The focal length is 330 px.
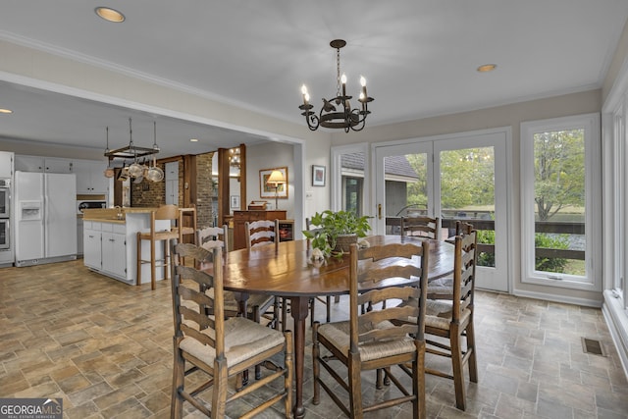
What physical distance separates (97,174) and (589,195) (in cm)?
885

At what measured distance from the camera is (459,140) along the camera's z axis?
4477 millimetres

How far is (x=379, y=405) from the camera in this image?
1.59 m

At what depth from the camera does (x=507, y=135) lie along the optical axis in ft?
13.5

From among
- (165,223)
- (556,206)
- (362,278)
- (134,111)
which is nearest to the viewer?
(362,278)

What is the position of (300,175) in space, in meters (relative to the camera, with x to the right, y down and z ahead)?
(-0.21, -0.54, 5.20)

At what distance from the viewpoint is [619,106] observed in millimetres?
3057

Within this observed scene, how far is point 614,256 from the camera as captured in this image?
3248 millimetres

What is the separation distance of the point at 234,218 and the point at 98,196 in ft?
12.3

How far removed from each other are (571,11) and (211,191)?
7.25m

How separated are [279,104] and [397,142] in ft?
6.32

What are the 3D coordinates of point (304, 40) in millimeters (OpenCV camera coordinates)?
(-73, -1314, 2559)

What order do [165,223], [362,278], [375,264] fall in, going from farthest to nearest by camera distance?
[165,223] > [375,264] > [362,278]

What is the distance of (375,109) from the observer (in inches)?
176

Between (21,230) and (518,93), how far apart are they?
8265mm

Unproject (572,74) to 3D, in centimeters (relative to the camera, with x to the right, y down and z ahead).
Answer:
(258, -135, 328)

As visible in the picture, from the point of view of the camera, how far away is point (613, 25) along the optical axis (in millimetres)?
2357

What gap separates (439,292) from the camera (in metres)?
2.43

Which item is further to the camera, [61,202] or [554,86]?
[61,202]

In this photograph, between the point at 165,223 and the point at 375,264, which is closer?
the point at 375,264

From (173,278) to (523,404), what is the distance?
2.10 meters

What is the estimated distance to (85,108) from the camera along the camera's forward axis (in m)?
4.27

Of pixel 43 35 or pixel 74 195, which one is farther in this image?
pixel 74 195
